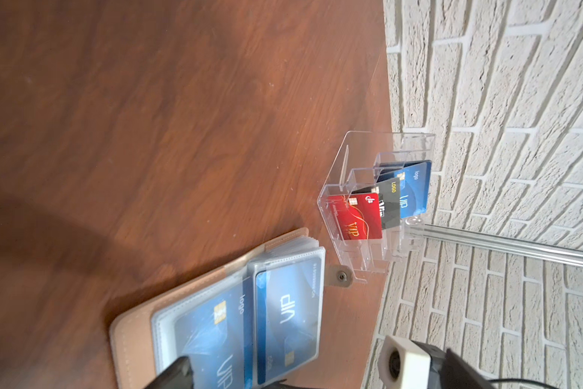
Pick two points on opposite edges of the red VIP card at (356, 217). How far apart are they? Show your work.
Actual span ≈ 5.0 cm
Endpoints: (336, 219), (379, 215)
Apparent span = √((379 - 336)² + (219 - 215)²) = 43 px
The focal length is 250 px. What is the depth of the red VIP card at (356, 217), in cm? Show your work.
Distance = focal length × actual span / apparent span = 250 × 5.0 / 43 = 29.1 cm
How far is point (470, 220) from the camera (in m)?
0.785
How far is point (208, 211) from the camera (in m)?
0.138
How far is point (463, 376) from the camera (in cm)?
8.0
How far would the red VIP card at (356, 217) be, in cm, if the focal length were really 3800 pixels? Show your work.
Distance = focal length × actual span / apparent span = 3800 × 5.0 / 43 = 441.9 cm
